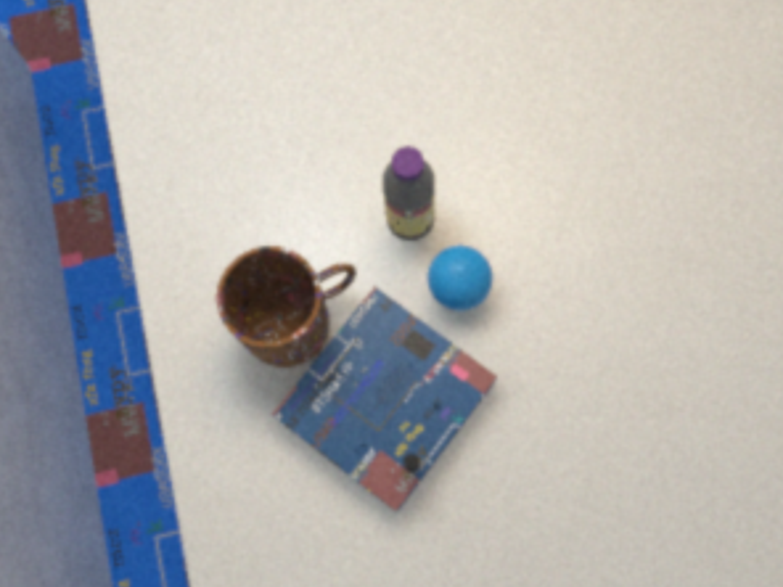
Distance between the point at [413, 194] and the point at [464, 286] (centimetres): 10.5
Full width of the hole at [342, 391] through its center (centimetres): 3.5
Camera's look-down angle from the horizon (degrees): 74
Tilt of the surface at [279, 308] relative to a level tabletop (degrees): 0
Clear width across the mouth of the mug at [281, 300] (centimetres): 8.9
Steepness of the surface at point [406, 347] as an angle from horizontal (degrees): 0
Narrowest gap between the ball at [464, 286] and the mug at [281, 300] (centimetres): 7.2
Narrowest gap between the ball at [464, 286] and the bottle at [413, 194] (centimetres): 3.3
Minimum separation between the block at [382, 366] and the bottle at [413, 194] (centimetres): 6.5
